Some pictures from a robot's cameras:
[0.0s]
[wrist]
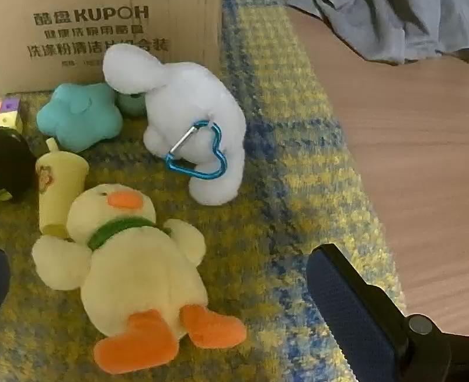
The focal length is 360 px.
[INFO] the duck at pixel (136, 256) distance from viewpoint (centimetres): 18.1
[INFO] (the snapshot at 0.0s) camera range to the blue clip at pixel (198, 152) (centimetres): 24.0
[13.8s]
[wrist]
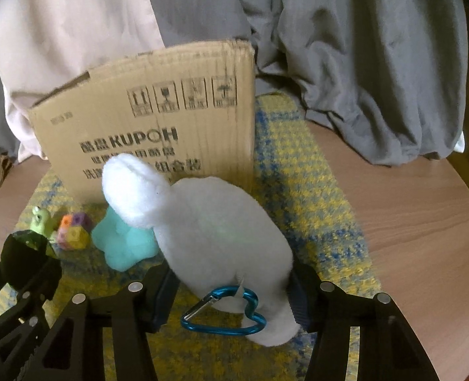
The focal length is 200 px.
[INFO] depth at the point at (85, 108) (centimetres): 12.6
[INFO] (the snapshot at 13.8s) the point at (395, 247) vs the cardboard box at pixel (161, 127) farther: point at (395, 247)
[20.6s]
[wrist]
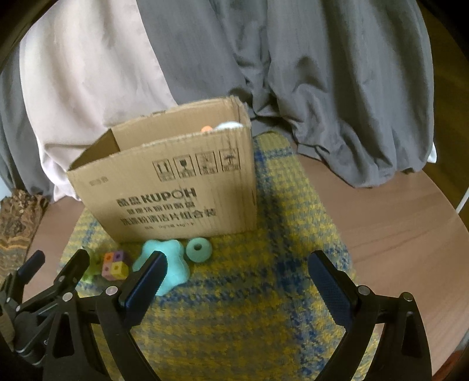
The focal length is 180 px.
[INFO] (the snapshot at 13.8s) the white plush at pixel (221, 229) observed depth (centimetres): 7.6
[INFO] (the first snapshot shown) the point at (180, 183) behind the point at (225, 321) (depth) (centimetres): 9.7
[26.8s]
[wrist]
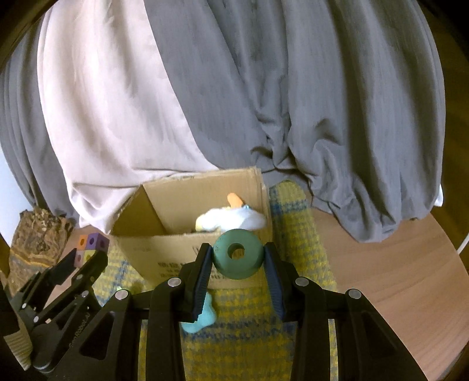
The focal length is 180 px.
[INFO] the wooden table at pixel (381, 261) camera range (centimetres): 26.6
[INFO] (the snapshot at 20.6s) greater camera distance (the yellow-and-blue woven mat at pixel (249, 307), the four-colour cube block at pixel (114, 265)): four-colour cube block
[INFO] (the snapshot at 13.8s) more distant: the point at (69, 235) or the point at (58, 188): point at (58, 188)
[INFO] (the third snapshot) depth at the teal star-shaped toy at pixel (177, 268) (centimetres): 19.3
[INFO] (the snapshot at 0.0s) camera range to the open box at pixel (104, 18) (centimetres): 26.4
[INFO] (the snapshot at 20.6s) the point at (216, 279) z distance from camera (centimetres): 20.3
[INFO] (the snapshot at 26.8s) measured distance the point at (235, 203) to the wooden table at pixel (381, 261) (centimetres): 32.2
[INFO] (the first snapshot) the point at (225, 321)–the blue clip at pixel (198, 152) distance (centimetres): 11.2
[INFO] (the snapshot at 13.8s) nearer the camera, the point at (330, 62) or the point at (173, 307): point at (173, 307)
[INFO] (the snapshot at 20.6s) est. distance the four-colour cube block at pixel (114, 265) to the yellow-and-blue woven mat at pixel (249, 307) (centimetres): 19.3
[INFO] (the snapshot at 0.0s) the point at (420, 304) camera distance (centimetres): 24.7
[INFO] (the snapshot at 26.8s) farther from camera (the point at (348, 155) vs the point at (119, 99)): point at (348, 155)
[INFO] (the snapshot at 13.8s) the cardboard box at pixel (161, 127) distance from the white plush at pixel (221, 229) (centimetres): 11.1
